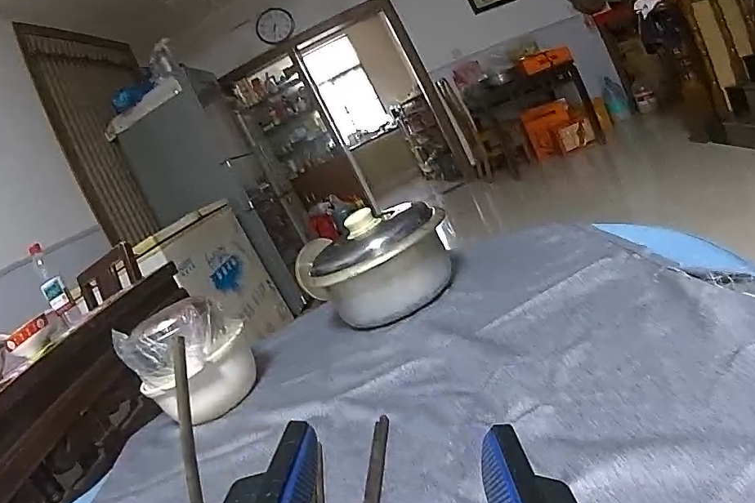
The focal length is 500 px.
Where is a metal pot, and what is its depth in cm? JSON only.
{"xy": [387, 267], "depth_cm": 64.1}
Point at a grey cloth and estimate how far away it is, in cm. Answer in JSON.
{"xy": [687, 407], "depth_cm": 29.4}
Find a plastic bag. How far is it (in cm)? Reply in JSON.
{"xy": [202, 322], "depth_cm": 64.7}
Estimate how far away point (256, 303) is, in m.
2.583
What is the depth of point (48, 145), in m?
2.198
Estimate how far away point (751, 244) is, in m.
1.461
